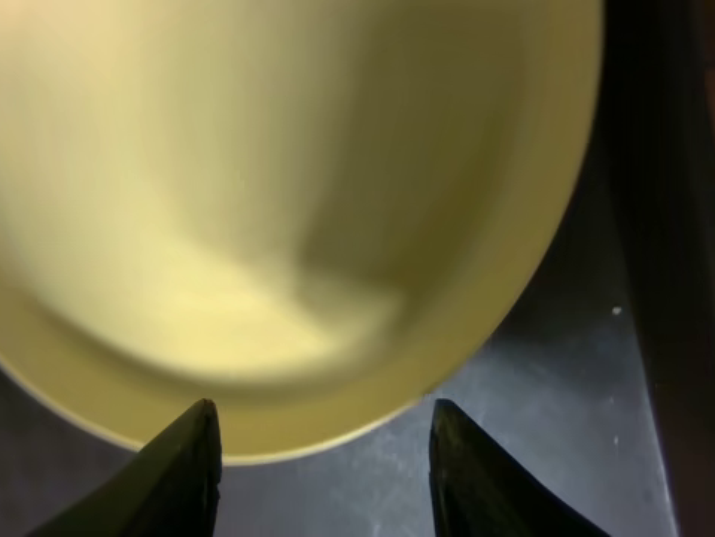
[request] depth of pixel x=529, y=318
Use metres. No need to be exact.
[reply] Around 0.12 m
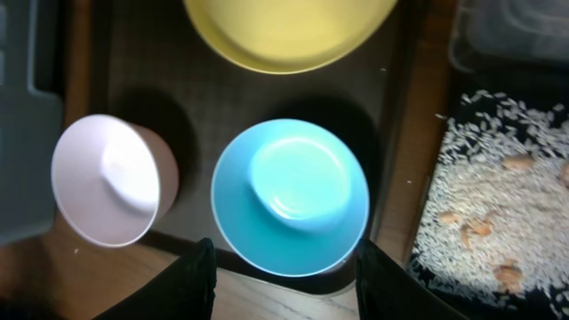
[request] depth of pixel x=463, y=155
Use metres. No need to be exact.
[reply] Around 0.22 m
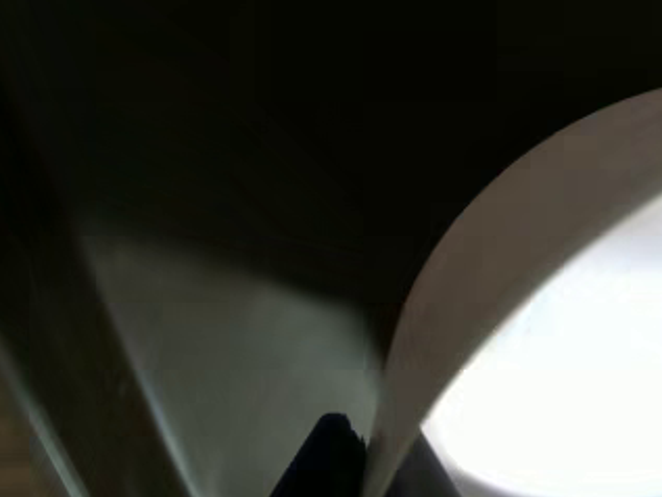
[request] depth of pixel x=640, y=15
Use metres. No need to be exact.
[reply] Around 0.09 m
